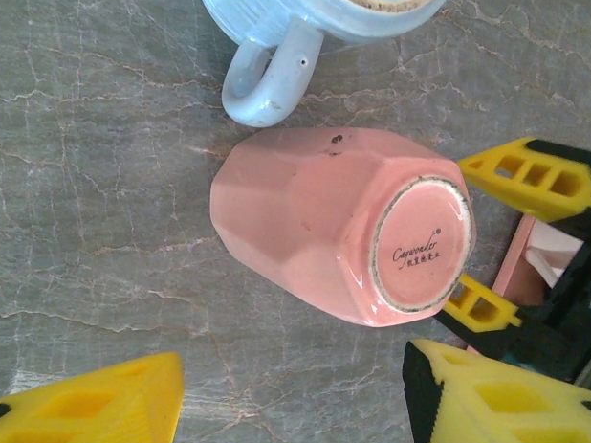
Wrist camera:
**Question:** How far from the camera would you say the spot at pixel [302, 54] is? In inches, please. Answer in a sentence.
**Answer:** Along the camera's viewing axis, the spot at pixel [302, 54] is 5.3in out.

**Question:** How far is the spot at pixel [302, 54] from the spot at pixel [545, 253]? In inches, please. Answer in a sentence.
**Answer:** Measured in 3D, the distance from the spot at pixel [302, 54] to the spot at pixel [545, 253] is 10.9in.

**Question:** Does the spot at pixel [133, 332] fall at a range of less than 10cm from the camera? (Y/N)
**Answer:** N

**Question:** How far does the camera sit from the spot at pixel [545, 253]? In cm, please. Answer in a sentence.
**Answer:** From the lens, the spot at pixel [545, 253] is about 30.7cm away.

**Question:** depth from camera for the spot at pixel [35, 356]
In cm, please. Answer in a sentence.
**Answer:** The camera is separated from the spot at pixel [35, 356] by 17.8cm.

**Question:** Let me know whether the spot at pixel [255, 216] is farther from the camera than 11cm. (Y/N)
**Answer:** Y

